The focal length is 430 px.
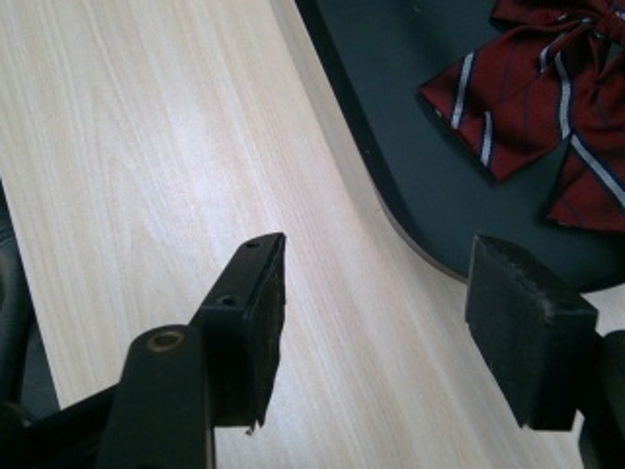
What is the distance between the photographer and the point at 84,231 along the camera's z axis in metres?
0.241

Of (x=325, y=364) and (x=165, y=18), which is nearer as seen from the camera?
(x=325, y=364)

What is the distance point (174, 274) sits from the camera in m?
0.228

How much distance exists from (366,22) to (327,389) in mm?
192

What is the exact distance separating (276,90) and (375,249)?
0.336ft

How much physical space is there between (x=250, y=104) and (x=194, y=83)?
37 mm

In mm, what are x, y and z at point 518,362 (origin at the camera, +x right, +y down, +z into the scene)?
(39, 24, 77)

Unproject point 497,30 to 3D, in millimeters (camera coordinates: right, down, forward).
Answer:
(95, -104, 211)

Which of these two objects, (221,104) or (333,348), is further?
(221,104)

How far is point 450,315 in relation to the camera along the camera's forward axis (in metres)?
0.201

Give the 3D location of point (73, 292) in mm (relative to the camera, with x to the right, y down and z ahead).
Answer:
(-130, 32, 237)

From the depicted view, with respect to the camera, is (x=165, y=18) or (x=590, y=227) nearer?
(x=590, y=227)

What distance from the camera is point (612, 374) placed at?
6.0cm

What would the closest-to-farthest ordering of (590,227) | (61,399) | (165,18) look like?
1. (590,227)
2. (61,399)
3. (165,18)

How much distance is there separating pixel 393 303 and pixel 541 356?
137mm

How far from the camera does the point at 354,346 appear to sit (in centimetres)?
20.6

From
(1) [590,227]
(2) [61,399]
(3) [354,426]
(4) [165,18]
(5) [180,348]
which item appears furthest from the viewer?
(4) [165,18]

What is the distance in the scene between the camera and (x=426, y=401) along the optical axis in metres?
0.197

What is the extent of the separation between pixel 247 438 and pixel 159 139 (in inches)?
6.52

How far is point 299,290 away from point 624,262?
15.3 centimetres

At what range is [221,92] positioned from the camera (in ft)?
0.784

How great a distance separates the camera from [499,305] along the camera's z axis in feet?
0.282

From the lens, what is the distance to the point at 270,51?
23.7cm
